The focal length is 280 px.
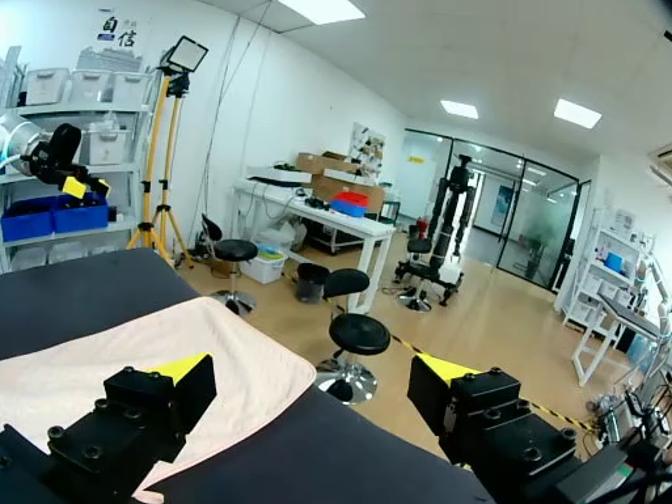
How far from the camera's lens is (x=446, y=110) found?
356.0cm

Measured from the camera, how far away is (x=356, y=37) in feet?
7.137

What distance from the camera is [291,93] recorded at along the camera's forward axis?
2639 mm

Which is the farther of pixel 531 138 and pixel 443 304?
pixel 531 138

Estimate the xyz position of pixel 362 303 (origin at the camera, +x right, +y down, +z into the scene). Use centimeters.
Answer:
(20.5, 39.3, 210.8)

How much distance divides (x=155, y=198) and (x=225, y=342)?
75.67 inches

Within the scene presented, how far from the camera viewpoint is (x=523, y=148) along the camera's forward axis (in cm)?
347.7

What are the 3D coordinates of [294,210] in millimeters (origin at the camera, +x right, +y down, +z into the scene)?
(-319, -324, 2092)

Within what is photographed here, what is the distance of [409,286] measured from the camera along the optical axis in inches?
110.35

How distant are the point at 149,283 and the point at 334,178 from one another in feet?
8.693

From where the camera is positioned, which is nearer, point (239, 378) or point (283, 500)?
point (283, 500)

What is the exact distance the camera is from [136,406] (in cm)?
5.8

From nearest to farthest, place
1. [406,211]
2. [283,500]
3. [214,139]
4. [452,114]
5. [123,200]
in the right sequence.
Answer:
[283,500], [123,200], [214,139], [452,114], [406,211]

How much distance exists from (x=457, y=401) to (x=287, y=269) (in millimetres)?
2646

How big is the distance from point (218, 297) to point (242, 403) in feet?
5.533

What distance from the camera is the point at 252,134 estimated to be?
246.7cm

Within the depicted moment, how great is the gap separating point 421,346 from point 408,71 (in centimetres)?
296.0

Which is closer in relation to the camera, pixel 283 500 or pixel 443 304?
pixel 283 500

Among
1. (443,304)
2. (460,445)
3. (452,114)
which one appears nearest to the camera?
(460,445)

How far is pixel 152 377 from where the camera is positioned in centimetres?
7.0

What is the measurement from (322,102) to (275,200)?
5.556 ft

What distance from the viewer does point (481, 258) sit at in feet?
14.050

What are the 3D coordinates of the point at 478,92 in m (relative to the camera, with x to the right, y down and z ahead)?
(1.716, -1.892, 2.549)
